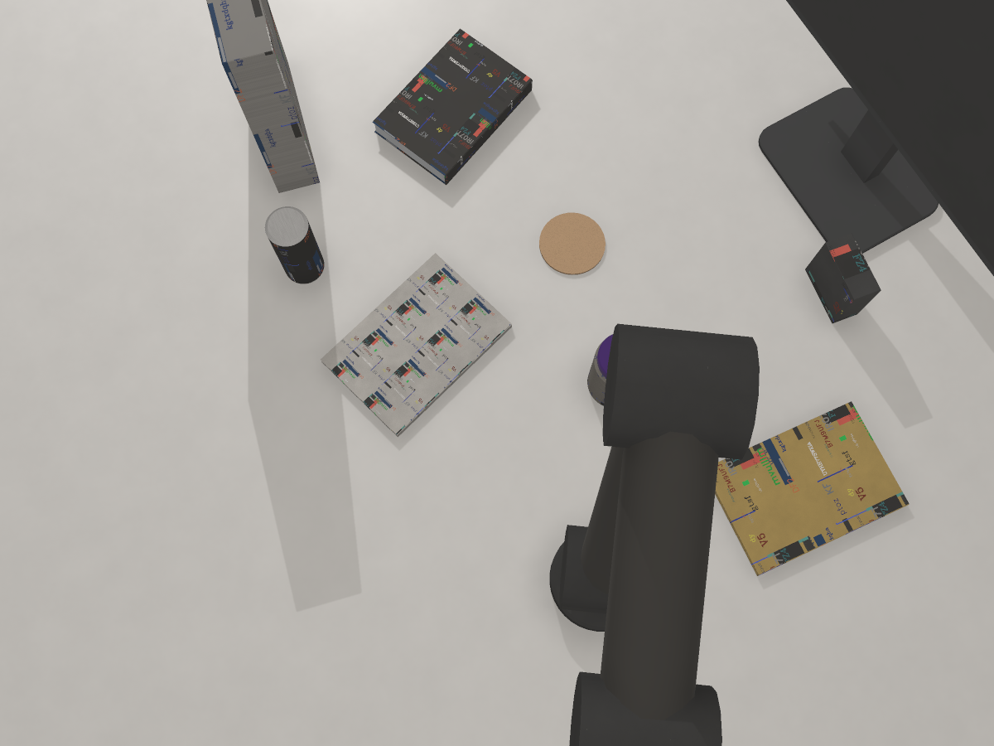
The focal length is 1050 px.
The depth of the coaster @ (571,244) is 141 centimeters.
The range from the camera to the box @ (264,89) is 120 centimeters.
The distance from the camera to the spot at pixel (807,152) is 144 centimeters.
